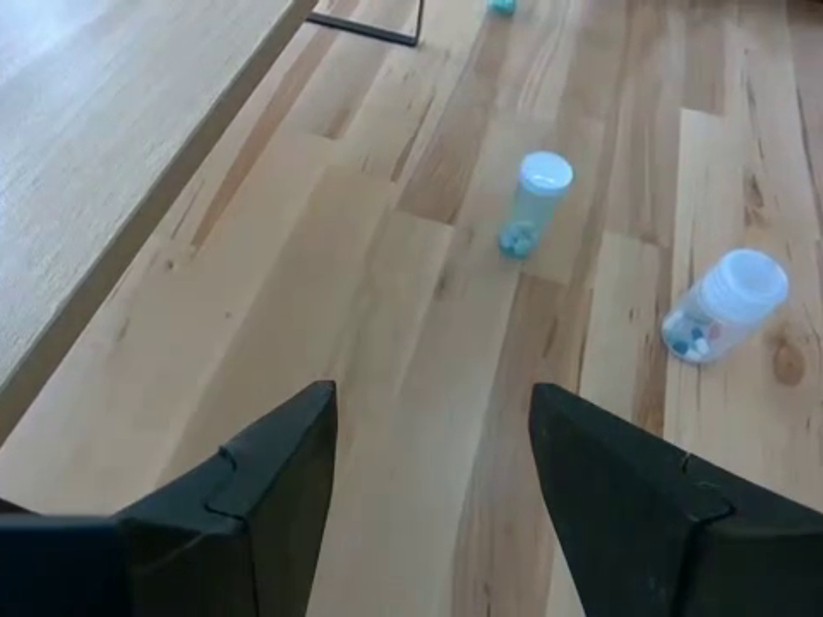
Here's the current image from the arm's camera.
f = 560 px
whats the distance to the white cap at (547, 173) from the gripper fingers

about 20.5 cm

